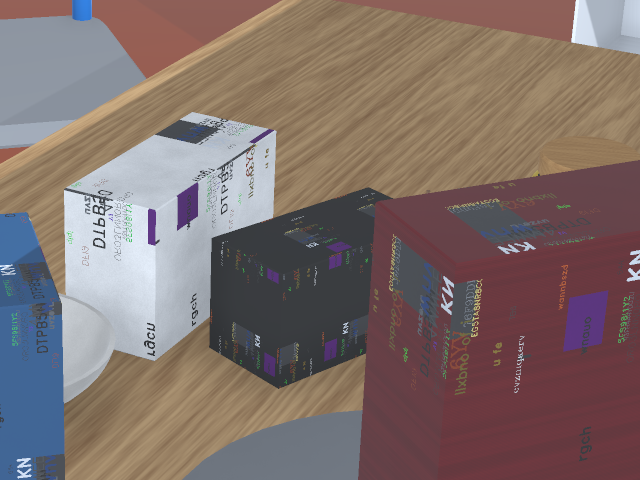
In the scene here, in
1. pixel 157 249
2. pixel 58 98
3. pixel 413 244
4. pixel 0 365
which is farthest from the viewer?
pixel 58 98

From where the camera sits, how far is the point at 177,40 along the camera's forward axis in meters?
3.871

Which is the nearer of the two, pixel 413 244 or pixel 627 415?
pixel 413 244

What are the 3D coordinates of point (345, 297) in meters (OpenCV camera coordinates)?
(0.015, 0.034, 1.048)

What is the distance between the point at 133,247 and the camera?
1.034 metres

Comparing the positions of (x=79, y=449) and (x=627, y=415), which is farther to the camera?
(x=79, y=449)

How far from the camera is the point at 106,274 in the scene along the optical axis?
3.446 ft

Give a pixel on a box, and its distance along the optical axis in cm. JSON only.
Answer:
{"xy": [164, 226], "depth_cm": 103.1}

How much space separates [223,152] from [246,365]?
0.463 feet

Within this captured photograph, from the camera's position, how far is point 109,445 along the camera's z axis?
97.0 centimetres

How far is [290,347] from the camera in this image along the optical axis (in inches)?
40.52

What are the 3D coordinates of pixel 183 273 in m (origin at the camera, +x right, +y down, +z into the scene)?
(-0.083, 0.020, 1.067)

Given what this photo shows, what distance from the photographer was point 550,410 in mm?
594

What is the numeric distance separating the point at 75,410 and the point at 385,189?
39.2cm

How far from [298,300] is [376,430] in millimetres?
403

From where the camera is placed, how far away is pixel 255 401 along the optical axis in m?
1.021

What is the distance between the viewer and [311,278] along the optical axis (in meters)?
1.021

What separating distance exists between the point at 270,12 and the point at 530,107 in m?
0.329
